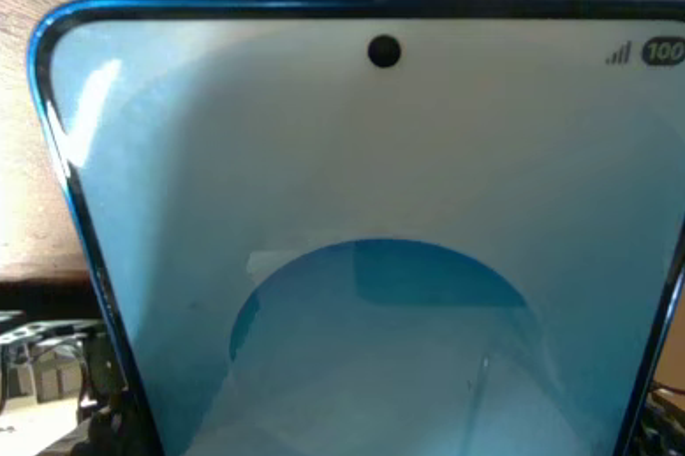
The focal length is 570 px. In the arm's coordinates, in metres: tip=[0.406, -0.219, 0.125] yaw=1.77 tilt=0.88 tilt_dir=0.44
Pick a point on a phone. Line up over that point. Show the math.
Phone: at (390, 171)
Going straight down, the gripper lands at: (388, 421)
Error right in the picture ≈ 0.008 m
Error up in the picture ≈ 0.037 m
Picture right, in the arm's axes = (cos(yaw), sin(yaw)) = (cos(1.77), sin(1.77)) = (-0.198, 0.980)
Picture up, in the arm's axes = (-sin(yaw), cos(yaw)) = (-0.980, -0.198)
Move = error right × picture right + error up × picture up = 0.008 × (-0.198, 0.980) + 0.037 × (-0.980, -0.198) = (-0.038, 0.001) m
Target = tip + move = (0.406, -0.219) + (-0.038, 0.001) = (0.368, -0.218) m
Distance to move = √((-0.038)² + 0.001²) = 0.038 m
Lined up before moving (within 0.02 m)? 0.038 ≥ 0.02, so no
